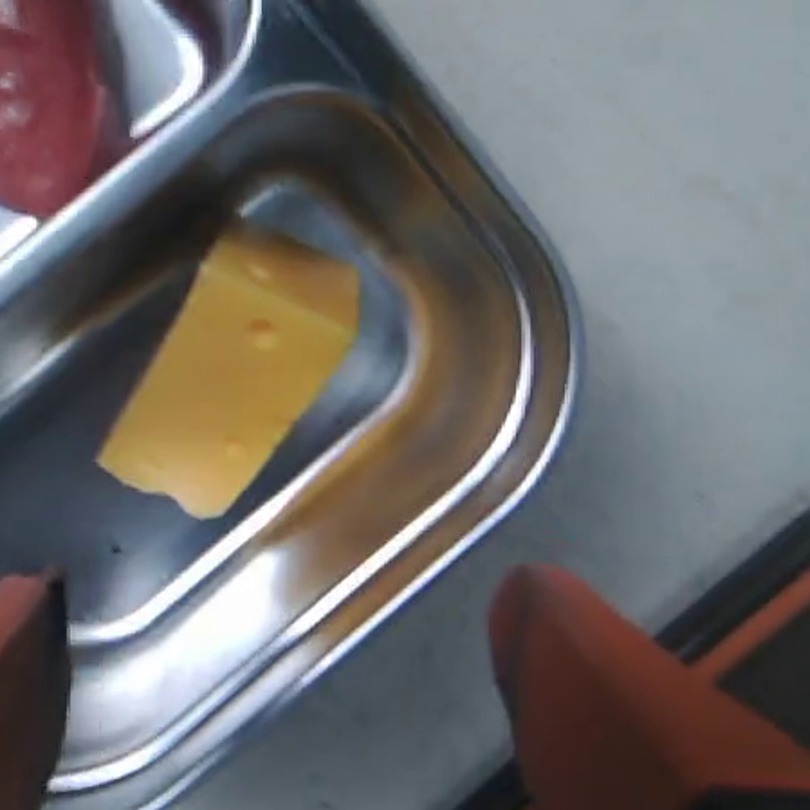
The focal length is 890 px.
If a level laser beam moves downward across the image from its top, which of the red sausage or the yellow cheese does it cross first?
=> the red sausage
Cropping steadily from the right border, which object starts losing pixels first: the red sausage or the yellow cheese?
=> the yellow cheese
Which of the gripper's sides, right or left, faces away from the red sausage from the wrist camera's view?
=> right
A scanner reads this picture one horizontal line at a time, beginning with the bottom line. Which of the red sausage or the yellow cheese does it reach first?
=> the yellow cheese
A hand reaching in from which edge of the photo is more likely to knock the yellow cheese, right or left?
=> left
